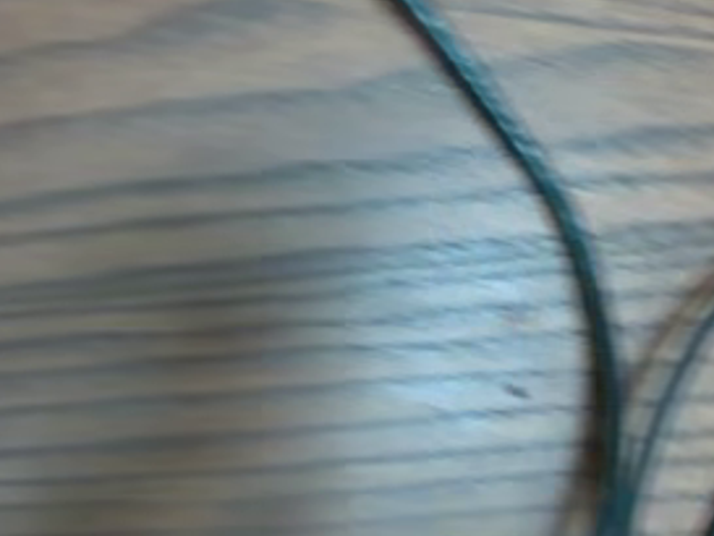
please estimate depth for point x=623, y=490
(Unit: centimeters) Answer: roughly 17.0 centimeters
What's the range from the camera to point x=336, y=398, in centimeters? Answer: roughly 16.9 centimeters
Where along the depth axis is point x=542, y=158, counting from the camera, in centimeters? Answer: roughly 17.6 centimeters
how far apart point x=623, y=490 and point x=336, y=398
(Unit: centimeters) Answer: roughly 6.2 centimeters
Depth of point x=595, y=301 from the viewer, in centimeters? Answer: roughly 17.3 centimeters
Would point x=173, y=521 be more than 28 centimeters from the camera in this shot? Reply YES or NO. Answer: NO
